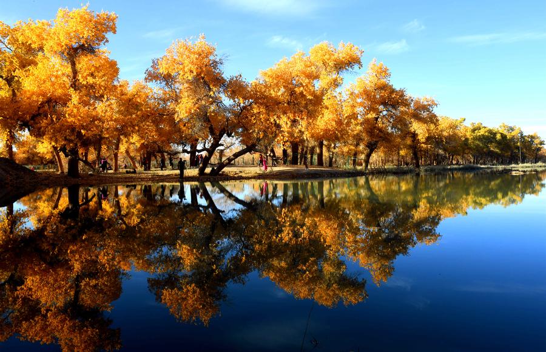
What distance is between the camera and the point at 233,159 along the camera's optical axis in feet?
111

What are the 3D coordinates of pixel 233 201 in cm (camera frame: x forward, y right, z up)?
(1742, -186, -120)

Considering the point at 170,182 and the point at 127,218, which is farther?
the point at 170,182

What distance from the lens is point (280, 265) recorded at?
683 cm

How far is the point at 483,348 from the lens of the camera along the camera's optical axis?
392 centimetres

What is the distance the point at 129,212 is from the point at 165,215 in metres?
1.79

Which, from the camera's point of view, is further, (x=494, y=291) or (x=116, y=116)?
(x=116, y=116)

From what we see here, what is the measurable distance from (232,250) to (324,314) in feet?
11.7

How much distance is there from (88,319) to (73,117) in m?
23.9

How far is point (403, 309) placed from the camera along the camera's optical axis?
4.91 m

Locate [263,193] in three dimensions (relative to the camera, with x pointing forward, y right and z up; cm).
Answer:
(2133, -55, -100)

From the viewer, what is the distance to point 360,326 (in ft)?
14.6

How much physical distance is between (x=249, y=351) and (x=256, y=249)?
13.6 feet

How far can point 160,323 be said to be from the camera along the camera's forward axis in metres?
4.71

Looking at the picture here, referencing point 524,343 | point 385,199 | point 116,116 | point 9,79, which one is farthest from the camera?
point 9,79

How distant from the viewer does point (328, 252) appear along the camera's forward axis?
763 cm

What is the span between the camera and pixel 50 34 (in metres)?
26.5

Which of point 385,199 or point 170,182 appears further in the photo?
point 170,182

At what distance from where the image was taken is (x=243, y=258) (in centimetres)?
746

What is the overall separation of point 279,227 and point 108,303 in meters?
5.61

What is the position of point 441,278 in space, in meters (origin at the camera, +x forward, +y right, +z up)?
(6.20, 2.84, -1.73)

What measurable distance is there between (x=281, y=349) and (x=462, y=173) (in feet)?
173

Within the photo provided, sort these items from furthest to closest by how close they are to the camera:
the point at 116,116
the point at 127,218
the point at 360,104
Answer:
1. the point at 360,104
2. the point at 116,116
3. the point at 127,218
